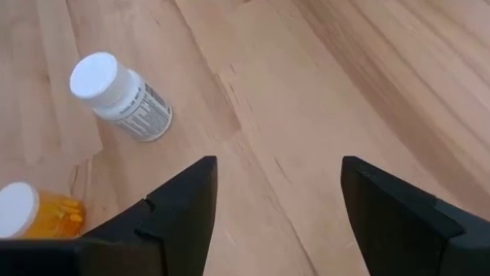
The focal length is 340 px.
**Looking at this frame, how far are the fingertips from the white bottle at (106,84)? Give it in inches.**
7.9 in.

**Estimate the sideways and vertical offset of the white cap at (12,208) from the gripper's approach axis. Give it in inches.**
Left 8.0 in, down 4.4 in.

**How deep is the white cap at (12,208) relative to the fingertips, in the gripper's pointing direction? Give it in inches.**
5.0 in.

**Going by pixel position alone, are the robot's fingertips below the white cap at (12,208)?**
No.

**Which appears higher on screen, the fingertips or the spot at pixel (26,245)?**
The fingertips.

